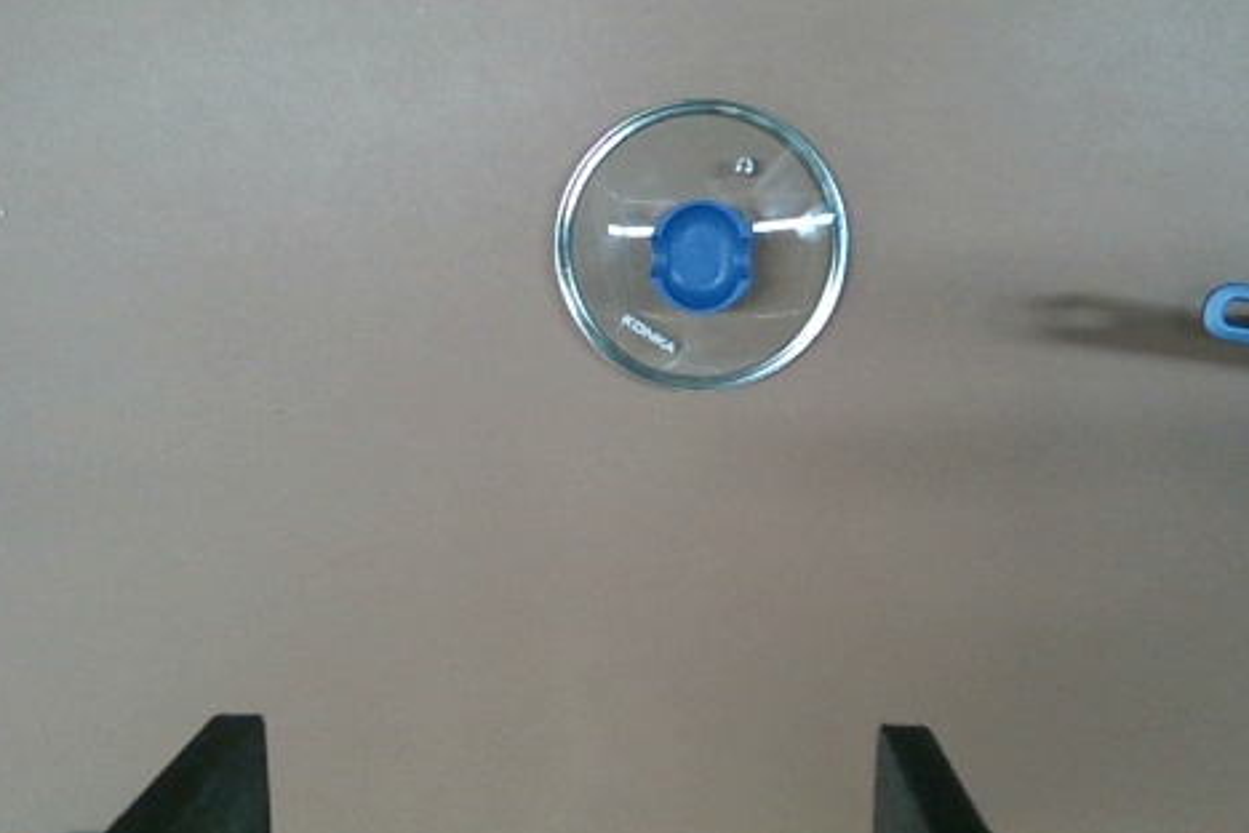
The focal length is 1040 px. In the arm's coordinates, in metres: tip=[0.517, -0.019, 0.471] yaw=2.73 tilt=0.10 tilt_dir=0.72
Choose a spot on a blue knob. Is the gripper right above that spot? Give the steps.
Blue knob: pixel (703, 241)
Spot straight below the gripper: (653, 360)
Gap right in the image ≈ 0.030 m
Gap up in the image ≈ 0.073 m
Image right, in the arm's axes = (cos(yaw), sin(yaw)) = (cos(2.73), sin(2.73)) = (-0.916, 0.400)
Image up, in the arm's axes = (-sin(yaw), cos(yaw)) = (-0.400, -0.916)
Move = gap right × image right + gap up × image up = 0.030 × (-0.916, 0.400) + 0.073 × (-0.400, -0.916) = (-0.057, -0.055) m
New position = tip + move = (0.517, -0.019) + (-0.057, -0.055) = (0.460, -0.074) m
Distance to move = √((-0.057)² + (-0.055)²) = 0.079 m
Lined up (within 0.02 m)? 0.079 ≥ 0.02, so no
